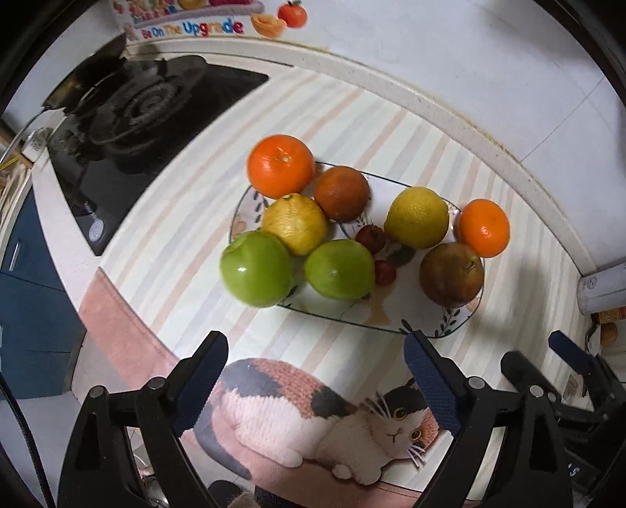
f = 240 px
**quick one: does the plate seen at column 447, row 330 move right or left to get to the green apple seen at column 338, row 269?**
Left.

**Horizontally in the image, is the green apple seen at column 338, row 269 on the left or the right of the brown apple seen at column 450, row 273?**
Left.

**The spot occupied by the lemon seen at column 416, row 217 is where the darker orange fruit seen at column 341, row 192 needs to end up; what move in the camera's left/right, up/down and forward/back directions gets it there? Use inches.**
Right 2.6 in, down 0.9 in, back 0.3 in.

**If the darker orange fruit seen at column 341, row 192 were slid to the brown apple seen at column 450, row 273, which way would it move in the image, down or up?**
Down.

**Tell me whether the plate seen at column 447, row 330 needs to go down or up in the image to reach the darker orange fruit seen at column 341, row 192.**
Up.

**Direction in the image for moving the darker orange fruit seen at column 341, row 192 to the green apple seen at column 338, row 269? Answer up or down.**
Down.

**Is the 1 in opening of the gripper too small for the green apple seen at column 338, row 269?**
Yes.

